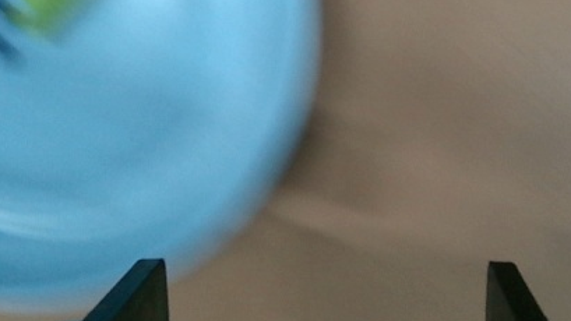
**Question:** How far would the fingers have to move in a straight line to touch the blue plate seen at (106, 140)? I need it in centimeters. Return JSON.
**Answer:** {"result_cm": 9.7}

